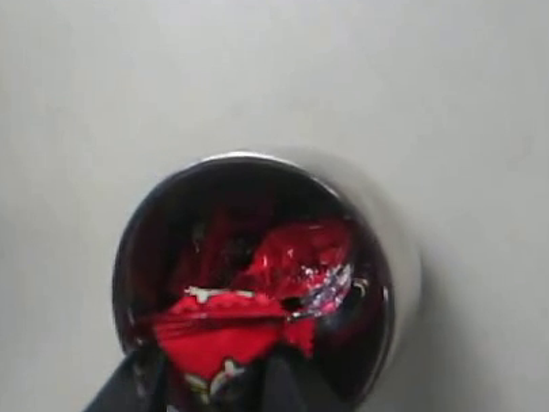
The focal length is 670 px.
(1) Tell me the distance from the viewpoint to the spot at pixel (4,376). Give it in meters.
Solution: approximately 0.257 m
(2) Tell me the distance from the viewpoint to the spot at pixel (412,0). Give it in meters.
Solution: approximately 0.216 m
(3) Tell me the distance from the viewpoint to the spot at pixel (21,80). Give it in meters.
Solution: approximately 0.253 m
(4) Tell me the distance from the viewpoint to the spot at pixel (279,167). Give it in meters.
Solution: approximately 0.147 m
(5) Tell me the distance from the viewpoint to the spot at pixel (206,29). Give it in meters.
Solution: approximately 0.234 m
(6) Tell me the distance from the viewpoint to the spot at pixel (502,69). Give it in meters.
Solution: approximately 0.210 m
